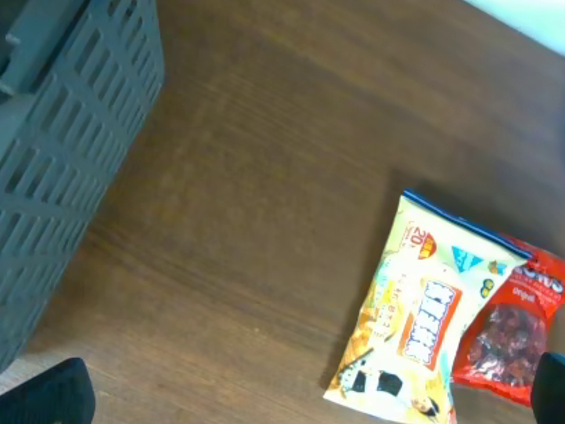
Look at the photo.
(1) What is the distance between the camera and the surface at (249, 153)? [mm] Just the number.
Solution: 470
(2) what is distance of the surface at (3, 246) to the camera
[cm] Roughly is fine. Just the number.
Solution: 27
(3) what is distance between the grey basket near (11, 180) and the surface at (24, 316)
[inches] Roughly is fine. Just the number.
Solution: 7
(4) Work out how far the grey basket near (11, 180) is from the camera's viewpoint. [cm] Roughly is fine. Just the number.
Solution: 25
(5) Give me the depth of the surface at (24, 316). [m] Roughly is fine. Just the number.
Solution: 0.39
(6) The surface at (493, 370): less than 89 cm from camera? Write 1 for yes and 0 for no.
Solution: 1
